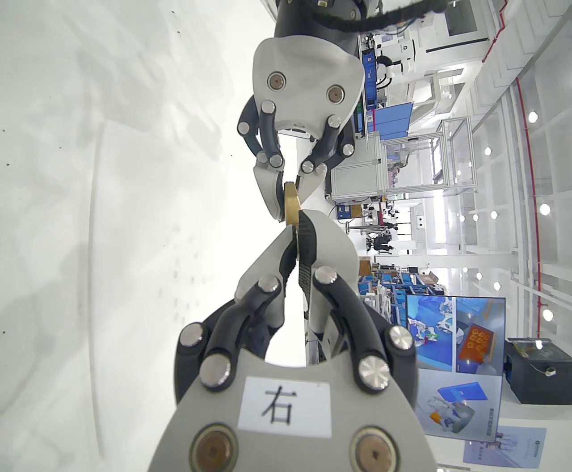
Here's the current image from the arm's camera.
the spot at <500, 17> distance from viewpoint (feet): 12.1
the spot at <388, 247> range from camera (feet): 21.6
sensor-to-spot at <450, 377> distance (feet): 5.9
the spot at <324, 134>–the spot at <450, 377> distance (feet): 8.6
